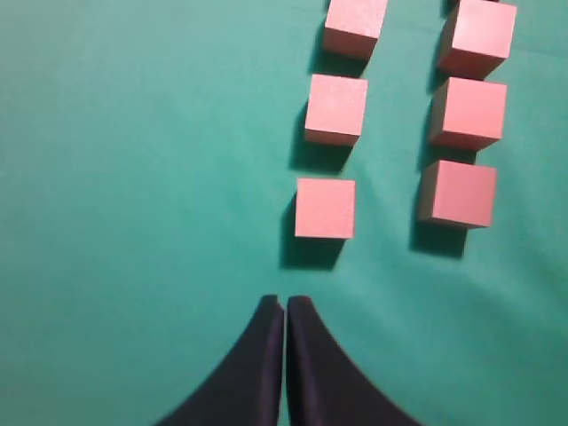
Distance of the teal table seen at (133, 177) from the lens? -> Close to 25.9 cm.
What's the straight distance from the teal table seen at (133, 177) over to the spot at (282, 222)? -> The distance is about 9.2 cm.
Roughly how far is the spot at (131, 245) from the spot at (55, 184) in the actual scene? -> Close to 5.8 cm.
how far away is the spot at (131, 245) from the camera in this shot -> Roughly 25.4 cm.
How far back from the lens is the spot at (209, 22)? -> Roughly 27.2 cm from the viewpoint.
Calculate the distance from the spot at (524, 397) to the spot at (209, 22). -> Just about 28.4 cm.
